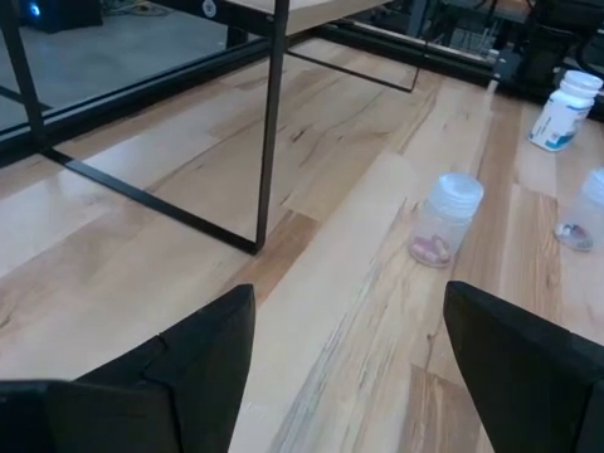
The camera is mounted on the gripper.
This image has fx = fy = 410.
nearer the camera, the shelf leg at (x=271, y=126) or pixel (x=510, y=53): shelf leg at (x=271, y=126)
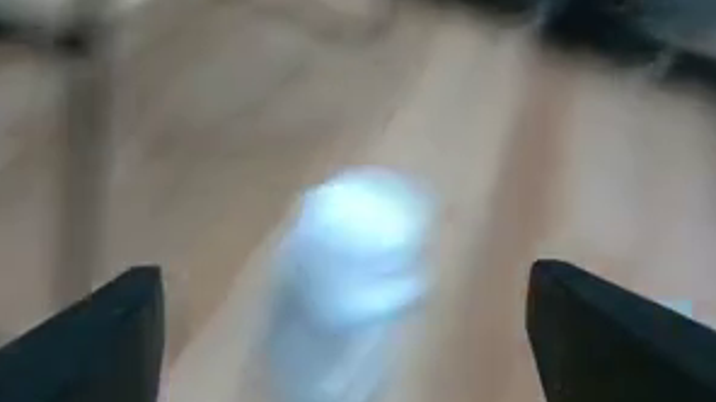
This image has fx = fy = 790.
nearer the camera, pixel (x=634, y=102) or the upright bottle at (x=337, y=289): upright bottle at (x=337, y=289)
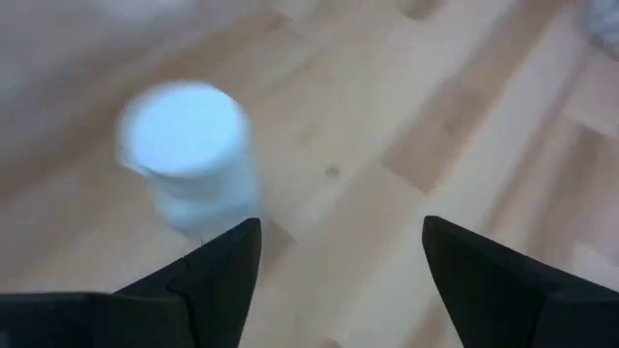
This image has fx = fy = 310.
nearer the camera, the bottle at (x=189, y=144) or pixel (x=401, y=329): bottle at (x=189, y=144)
